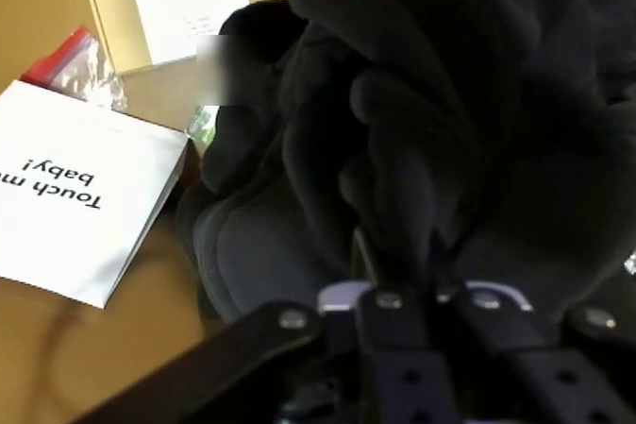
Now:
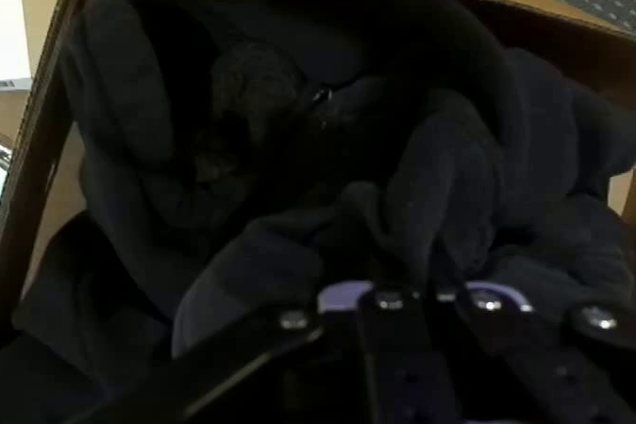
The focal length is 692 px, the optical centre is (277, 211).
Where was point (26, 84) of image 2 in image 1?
hidden
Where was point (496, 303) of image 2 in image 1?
on the gripper
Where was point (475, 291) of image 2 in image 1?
on the gripper
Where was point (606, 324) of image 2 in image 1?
on the gripper
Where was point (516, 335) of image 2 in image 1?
on the gripper
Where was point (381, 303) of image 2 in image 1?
on the gripper
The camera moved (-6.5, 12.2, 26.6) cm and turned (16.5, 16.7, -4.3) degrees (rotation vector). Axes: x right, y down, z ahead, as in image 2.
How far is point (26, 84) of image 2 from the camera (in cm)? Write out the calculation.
Same point in image 1: hidden, so can't triangulate
Depth ≈ 52.6 cm
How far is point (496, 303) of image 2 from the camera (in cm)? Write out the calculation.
Same point in image 1: it moves with the camera, so can't triangulate
Depth ≈ 12.9 cm
